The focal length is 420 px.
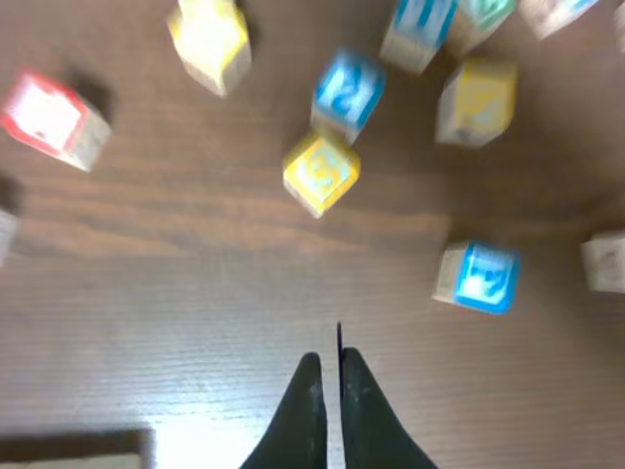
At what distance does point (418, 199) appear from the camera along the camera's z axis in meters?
0.258

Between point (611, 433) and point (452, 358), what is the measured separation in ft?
0.366

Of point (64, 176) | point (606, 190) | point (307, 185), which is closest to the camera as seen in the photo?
point (307, 185)

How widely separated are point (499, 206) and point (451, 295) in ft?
0.248

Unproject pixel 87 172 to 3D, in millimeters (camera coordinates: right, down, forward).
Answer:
(-130, -36, 245)

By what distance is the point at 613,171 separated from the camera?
0.883 feet

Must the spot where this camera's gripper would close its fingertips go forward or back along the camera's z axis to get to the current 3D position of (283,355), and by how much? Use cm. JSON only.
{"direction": "forward", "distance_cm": 15.0}

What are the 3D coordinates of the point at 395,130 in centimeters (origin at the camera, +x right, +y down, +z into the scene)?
(5.1, -6.4, 26.0)

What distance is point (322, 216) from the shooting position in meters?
0.253

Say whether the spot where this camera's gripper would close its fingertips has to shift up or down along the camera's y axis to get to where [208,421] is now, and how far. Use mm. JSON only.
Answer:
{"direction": "down", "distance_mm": 71}

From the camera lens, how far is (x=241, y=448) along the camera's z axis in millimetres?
240

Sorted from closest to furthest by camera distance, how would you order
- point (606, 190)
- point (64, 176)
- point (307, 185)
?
point (307, 185), point (64, 176), point (606, 190)

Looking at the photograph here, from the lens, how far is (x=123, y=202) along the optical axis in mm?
245

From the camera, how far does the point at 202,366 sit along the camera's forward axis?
0.242m

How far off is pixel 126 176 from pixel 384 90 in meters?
0.163

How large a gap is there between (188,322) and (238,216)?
67 millimetres

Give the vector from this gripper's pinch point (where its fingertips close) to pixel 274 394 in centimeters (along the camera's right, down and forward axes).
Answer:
(-2.3, 5.7, 14.8)

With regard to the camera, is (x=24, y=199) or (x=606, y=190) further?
(x=606, y=190)

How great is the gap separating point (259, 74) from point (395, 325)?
171mm

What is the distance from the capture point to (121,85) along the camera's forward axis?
250 mm

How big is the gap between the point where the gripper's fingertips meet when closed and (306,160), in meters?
0.148

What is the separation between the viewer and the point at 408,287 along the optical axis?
0.253 meters

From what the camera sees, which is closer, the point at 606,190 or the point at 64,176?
the point at 64,176

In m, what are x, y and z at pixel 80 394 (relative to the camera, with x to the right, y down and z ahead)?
(-0.129, 0.089, 0.236)

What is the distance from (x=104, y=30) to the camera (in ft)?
0.825

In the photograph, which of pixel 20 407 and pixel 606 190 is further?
pixel 606 190

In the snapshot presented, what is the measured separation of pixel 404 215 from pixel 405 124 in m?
0.057
